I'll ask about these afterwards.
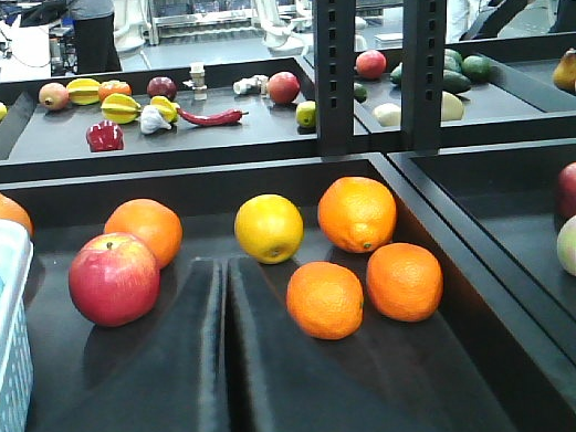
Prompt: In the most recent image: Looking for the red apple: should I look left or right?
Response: left

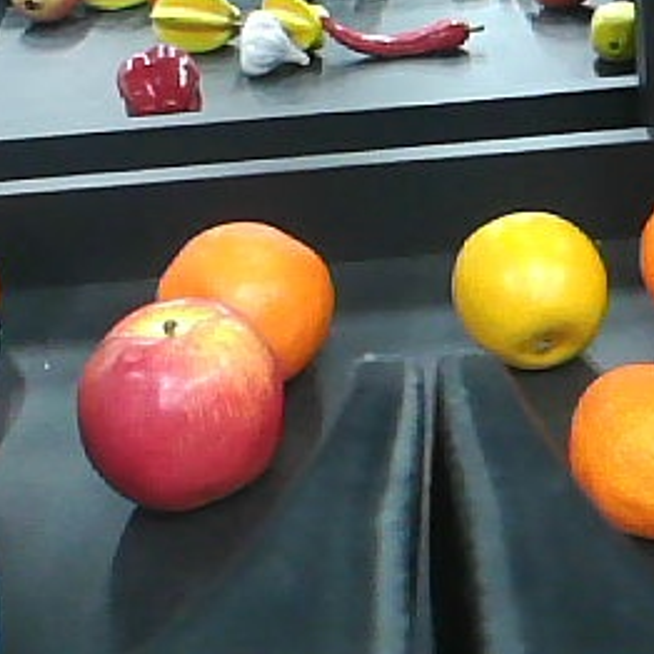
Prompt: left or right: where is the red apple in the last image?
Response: left

